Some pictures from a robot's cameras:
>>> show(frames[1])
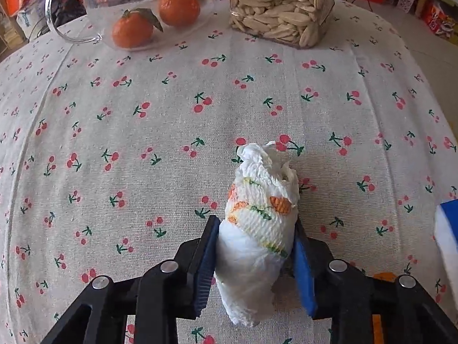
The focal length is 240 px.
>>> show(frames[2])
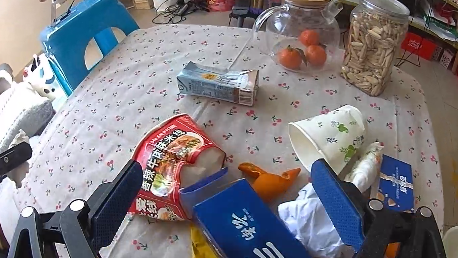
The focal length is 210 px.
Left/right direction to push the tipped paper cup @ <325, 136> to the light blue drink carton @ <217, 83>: left.
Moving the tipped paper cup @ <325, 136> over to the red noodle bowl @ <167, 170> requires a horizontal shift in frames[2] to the left.
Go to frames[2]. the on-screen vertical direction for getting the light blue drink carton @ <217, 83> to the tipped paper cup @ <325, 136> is down
